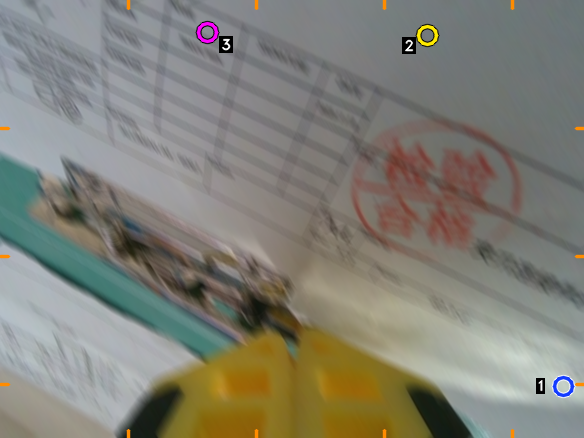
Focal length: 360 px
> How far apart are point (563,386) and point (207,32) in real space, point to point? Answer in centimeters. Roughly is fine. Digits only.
10
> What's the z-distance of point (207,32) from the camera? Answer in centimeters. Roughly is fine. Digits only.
6
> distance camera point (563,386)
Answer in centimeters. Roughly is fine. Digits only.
7
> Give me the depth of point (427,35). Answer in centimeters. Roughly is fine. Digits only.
5
